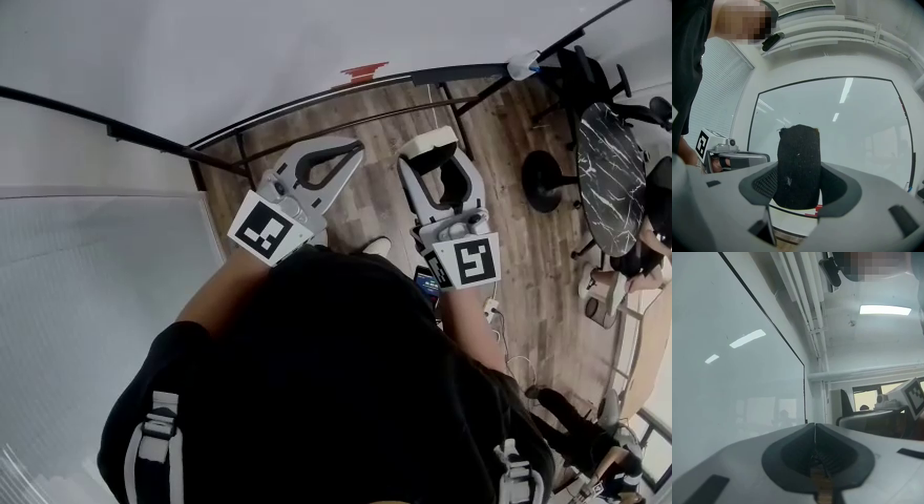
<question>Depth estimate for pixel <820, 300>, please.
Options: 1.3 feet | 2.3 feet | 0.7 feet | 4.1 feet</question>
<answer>4.1 feet</answer>
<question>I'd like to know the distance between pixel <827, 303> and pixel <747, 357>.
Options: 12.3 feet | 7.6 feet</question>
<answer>7.6 feet</answer>
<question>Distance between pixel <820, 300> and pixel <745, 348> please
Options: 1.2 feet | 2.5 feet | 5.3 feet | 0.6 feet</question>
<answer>5.3 feet</answer>
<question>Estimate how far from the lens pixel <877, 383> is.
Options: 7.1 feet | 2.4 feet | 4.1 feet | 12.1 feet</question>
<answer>7.1 feet</answer>
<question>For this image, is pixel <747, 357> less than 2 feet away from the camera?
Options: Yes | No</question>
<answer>Yes</answer>
